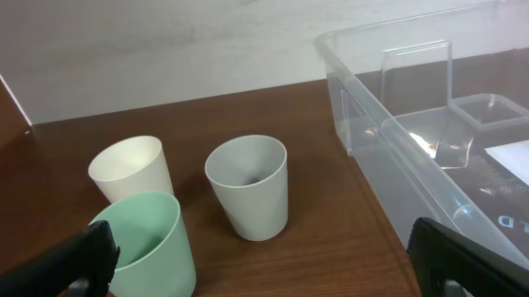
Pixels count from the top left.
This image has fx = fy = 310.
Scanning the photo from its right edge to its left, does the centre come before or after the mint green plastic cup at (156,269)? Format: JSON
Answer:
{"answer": "before"}
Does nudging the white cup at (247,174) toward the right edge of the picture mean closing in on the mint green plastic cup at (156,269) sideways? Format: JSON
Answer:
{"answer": "no"}
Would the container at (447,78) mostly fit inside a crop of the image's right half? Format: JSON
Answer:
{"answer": "yes"}
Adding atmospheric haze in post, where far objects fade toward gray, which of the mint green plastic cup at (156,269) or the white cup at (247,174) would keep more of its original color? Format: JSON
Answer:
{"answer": "the mint green plastic cup"}
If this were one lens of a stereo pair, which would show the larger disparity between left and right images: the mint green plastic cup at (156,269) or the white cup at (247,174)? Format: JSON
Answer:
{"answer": "the mint green plastic cup"}
